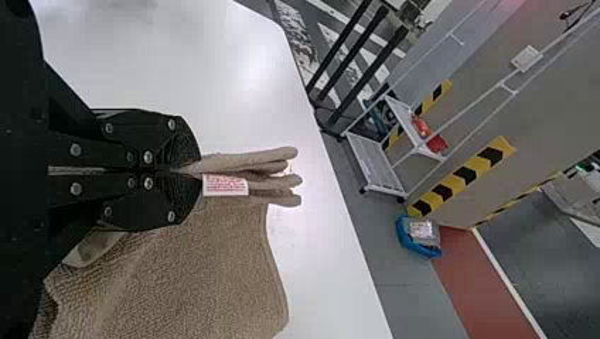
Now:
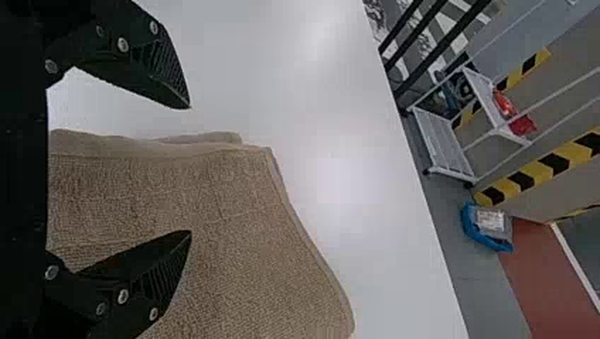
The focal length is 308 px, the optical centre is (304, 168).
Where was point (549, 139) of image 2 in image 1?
[459, 154]
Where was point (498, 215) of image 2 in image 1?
[427, 224]
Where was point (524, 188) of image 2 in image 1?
[445, 199]
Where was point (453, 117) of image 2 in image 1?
[382, 140]
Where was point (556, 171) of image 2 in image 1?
[468, 181]
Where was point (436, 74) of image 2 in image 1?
[364, 102]
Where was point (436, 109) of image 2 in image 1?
[367, 133]
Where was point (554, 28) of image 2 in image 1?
[451, 63]
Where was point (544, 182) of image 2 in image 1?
[459, 192]
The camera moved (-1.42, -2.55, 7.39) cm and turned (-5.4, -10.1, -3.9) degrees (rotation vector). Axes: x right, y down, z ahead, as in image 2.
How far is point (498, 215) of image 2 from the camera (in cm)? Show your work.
Same point in image 1: (427, 224)
Lens distortion: small
Corrected for the turn = (427, 224) rotated by (5.4, 10.1, 3.9) degrees = (489, 209)
Parallax in x = 489 − 498 = -9 px, too small to triangulate
Estimated depth ≈ 178.5 cm
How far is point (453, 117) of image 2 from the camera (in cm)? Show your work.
Same point in image 1: (382, 140)
Lens distortion: small
Corrected for the turn = (382, 140) rotated by (5.4, 10.1, 3.9) degrees = (448, 115)
Parallax in x = 448 − 453 = -5 px, too small to triangulate
Estimated depth ≈ 234.8 cm
